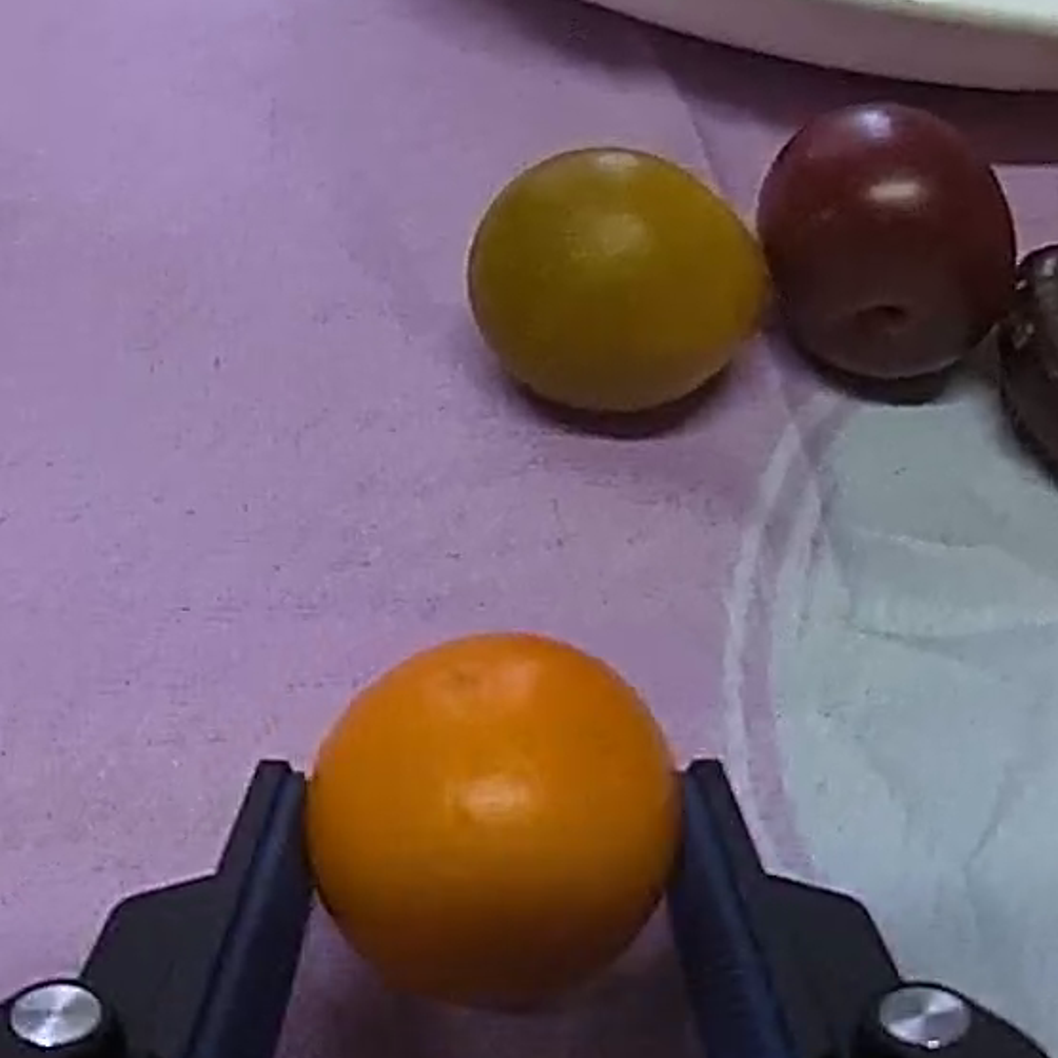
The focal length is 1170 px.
From the camera's view, does putting your hand on the right side of the dark plum and pushing move the dark plum toward the yellow tomato at <615, 278>?
yes

Would a robot be mistaken if it reported that the dark plum appears right of the yellow tomato at <615, 278> in the camera image?
no

